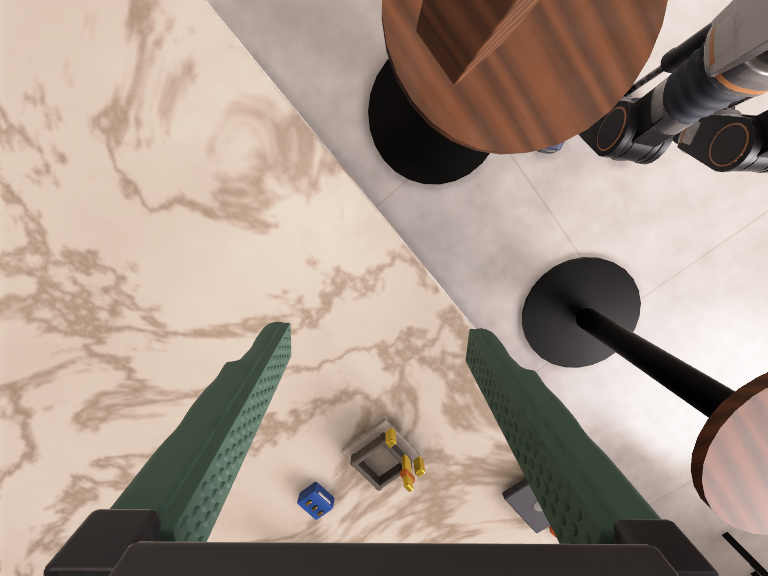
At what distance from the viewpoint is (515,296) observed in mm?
1348

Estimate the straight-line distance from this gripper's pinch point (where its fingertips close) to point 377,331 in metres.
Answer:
0.209

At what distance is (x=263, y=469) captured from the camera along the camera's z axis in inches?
16.54

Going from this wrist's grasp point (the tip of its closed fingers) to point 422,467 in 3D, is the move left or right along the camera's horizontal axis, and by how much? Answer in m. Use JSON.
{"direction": "right", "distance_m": 0.042}

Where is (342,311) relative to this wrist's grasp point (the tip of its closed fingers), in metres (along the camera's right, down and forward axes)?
(-0.041, -0.001, 0.202)

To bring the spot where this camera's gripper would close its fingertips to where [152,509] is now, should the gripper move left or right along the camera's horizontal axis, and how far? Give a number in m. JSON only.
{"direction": "left", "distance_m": 0.042}

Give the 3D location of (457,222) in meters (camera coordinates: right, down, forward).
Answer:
(0.260, -0.231, 1.271)

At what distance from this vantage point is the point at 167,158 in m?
0.326

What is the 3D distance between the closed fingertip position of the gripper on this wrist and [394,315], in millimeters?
204

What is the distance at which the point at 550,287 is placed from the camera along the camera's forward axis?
131.8 cm

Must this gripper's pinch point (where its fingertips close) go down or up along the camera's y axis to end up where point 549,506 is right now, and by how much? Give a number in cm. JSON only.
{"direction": "down", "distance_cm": 2.9}

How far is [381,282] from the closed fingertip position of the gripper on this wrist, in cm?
19.6

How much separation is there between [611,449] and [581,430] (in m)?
1.832

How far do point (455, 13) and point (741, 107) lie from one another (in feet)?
4.968

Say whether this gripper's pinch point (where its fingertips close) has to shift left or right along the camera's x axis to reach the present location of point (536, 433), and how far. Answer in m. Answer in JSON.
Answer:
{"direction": "right", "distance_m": 0.043}

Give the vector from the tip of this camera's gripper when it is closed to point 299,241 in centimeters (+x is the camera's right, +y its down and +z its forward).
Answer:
(-8.0, -7.0, 18.2)

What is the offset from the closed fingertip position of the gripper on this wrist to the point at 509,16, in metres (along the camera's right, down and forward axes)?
(0.076, -0.186, 0.046)

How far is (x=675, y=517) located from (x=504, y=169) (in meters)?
1.776

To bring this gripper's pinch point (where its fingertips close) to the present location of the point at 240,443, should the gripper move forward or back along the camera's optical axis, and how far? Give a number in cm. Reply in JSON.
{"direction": "back", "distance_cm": 6.7}

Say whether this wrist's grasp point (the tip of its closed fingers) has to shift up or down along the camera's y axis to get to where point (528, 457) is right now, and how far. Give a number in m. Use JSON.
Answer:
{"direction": "down", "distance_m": 0.023}
